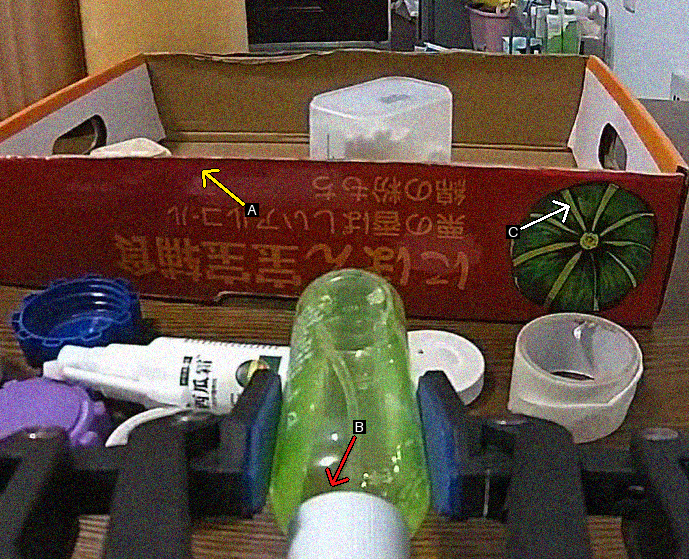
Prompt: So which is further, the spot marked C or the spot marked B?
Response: The spot marked C

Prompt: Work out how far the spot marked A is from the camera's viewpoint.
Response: 0.270m

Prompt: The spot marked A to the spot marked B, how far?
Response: 0.186m

